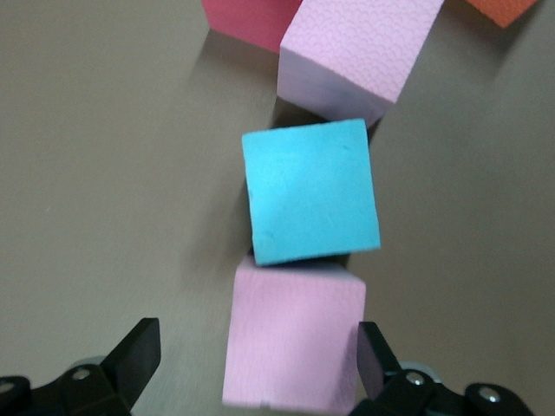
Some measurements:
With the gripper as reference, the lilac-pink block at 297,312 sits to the right.
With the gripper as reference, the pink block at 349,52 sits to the right.
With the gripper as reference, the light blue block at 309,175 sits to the right.
